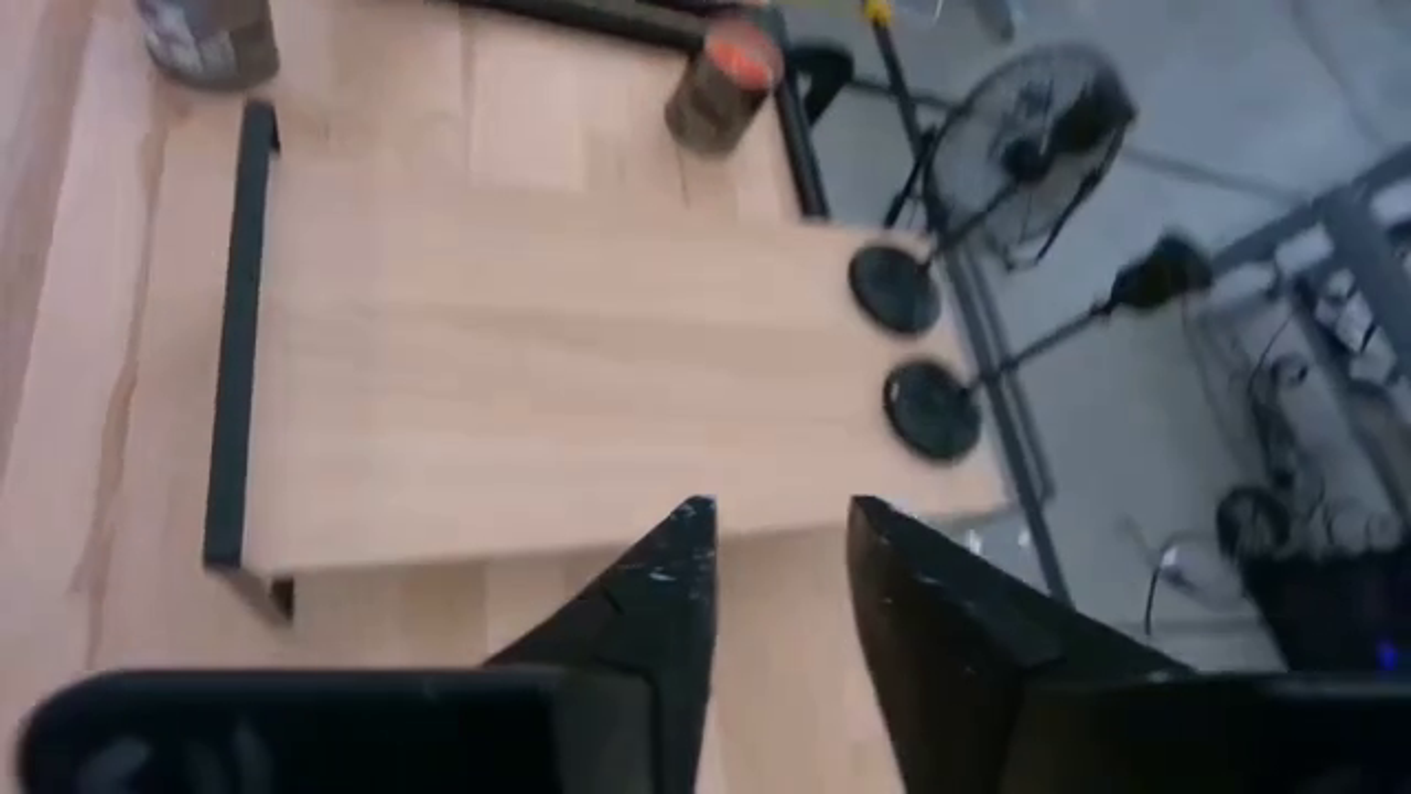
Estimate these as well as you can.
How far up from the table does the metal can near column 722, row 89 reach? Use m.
Approximately 0.085 meters.
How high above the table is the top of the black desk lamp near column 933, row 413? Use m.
Approximately 0.312 meters.
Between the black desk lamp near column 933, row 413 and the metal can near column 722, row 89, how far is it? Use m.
Approximately 0.338 meters.
